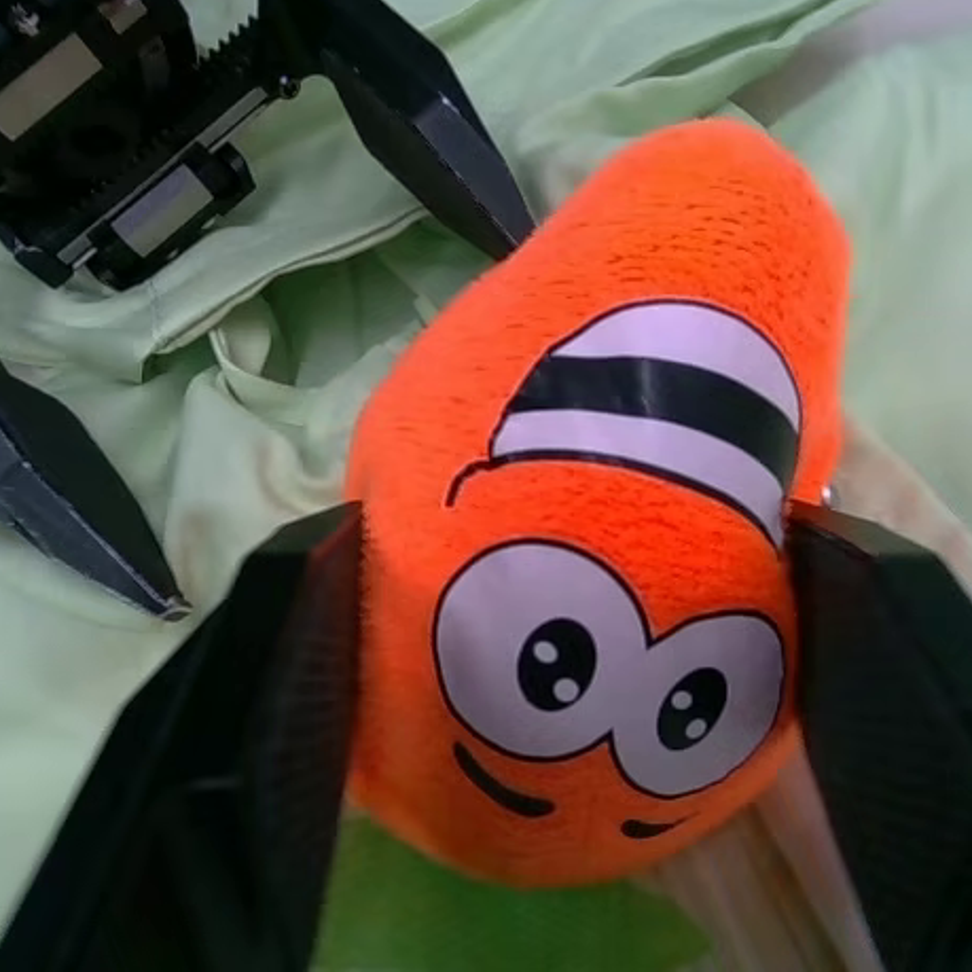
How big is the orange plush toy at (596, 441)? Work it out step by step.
Actual size ~ 8.3 cm
Opposite edges: (524, 883), (647, 139)
Size in the image = sqrt((647 - 524)**2 + (883 - 139)**2) = 754 px
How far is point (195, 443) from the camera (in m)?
0.149
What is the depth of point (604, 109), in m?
0.179
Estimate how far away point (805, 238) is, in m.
0.093
